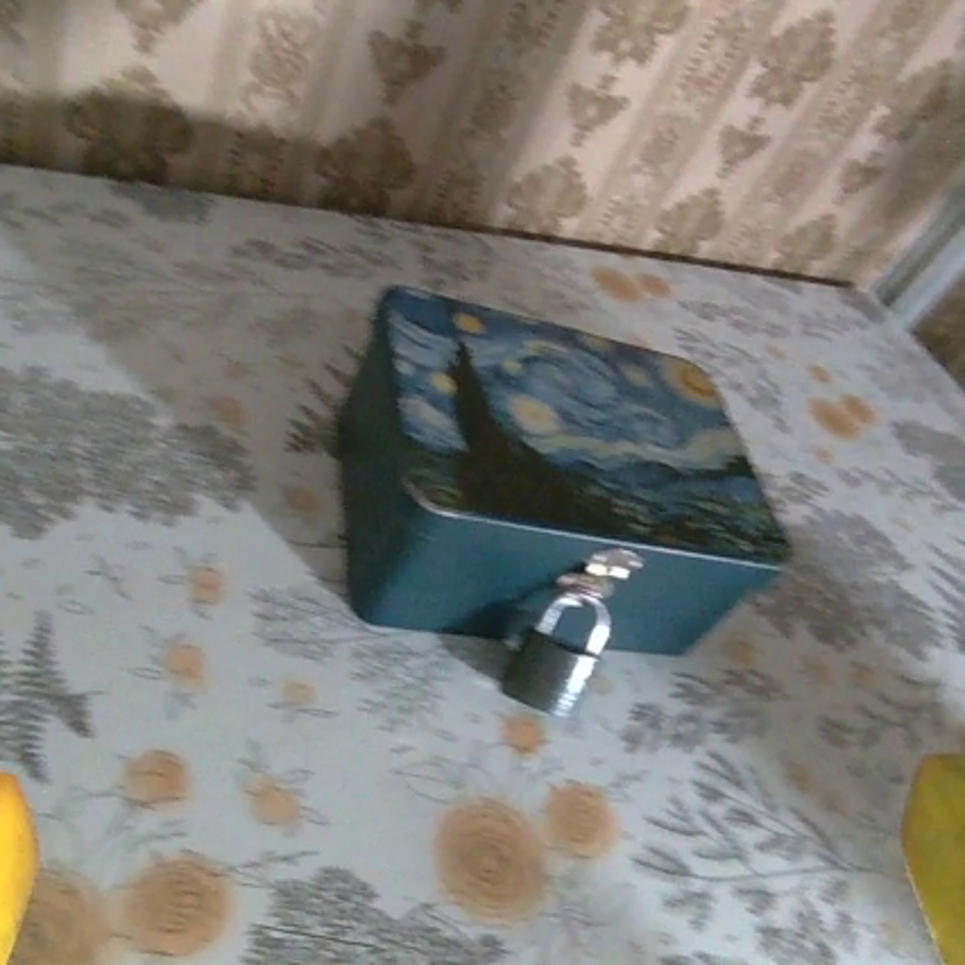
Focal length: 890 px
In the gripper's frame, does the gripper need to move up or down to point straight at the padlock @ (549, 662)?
down
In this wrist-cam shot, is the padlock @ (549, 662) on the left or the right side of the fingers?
right
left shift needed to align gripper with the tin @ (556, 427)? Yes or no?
no
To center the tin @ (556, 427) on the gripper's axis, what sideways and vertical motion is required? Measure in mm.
right 40 mm, down 64 mm
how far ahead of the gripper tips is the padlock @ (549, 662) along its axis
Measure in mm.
211 mm
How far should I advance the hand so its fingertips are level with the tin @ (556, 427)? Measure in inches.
10.4 in
